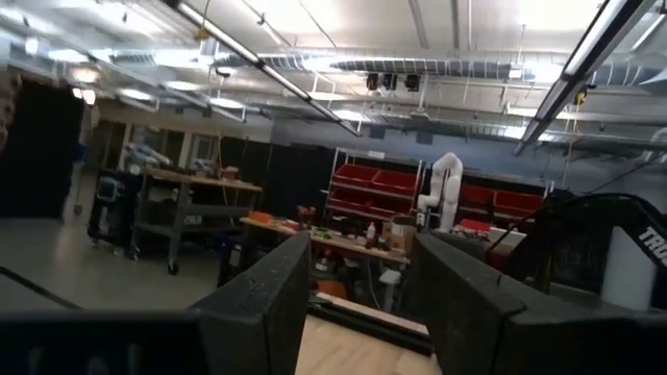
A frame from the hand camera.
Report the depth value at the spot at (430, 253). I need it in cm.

8.8 centimetres

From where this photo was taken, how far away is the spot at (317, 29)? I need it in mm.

3666 millimetres

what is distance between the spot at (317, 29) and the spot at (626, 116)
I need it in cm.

345.3 centimetres

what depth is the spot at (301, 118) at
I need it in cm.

546.5 centimetres

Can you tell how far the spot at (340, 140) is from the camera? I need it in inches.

207.6 inches

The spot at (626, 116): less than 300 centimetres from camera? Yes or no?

no

